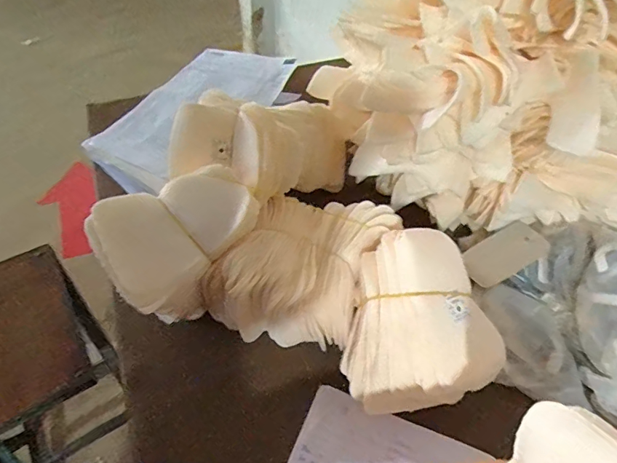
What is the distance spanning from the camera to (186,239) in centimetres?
38.7

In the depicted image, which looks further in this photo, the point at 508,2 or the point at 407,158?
the point at 407,158

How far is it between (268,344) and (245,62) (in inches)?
18.10

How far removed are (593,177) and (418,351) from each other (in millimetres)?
292

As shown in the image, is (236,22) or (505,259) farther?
(236,22)

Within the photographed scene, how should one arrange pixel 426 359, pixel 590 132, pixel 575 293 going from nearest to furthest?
pixel 426 359 < pixel 590 132 < pixel 575 293

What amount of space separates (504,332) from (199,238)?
1.054ft

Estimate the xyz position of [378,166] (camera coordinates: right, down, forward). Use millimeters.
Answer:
(83, -77, 506)

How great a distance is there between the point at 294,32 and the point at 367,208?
1.33 meters

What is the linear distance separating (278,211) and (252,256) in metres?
0.07

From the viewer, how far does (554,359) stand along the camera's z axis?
16.63 inches

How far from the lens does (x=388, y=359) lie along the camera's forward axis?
0.37 meters

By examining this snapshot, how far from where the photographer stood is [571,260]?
0.47m

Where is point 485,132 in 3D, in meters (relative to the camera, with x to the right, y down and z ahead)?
(0.177, -0.098, 0.429)

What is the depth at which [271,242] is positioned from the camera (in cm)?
41.2

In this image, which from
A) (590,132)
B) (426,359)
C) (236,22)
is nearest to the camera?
(426,359)

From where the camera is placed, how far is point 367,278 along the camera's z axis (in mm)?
397

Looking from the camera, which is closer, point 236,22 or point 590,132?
point 590,132

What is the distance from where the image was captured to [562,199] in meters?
0.50

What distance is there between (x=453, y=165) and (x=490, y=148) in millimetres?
53

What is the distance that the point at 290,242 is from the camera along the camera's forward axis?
0.42 meters

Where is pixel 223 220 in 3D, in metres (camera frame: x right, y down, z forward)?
(-0.076, -0.010, 0.388)

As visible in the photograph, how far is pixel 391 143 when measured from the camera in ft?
1.60
